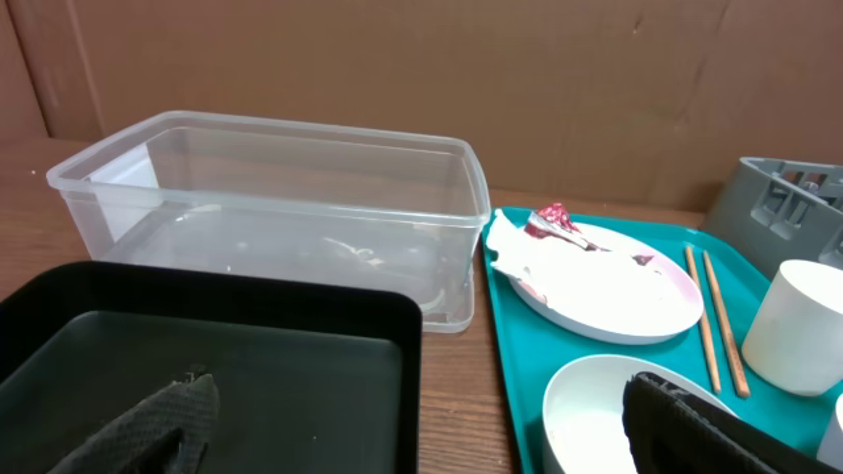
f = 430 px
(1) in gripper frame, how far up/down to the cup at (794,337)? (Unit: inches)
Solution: In gripper coordinates, the vertical correction needed to align with the cup at (794,337) is 5.1 inches down.
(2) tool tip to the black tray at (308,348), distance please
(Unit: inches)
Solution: approx 9.5 inches
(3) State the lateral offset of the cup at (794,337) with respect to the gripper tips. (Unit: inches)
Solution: Maybe 10.7 inches right.
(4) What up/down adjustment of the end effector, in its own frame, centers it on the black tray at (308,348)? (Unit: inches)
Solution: In the gripper's frame, the vertical correction needed to align with the black tray at (308,348) is 5.6 inches down.
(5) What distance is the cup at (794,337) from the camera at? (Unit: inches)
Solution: The camera is 12.2 inches from the cup at (794,337).
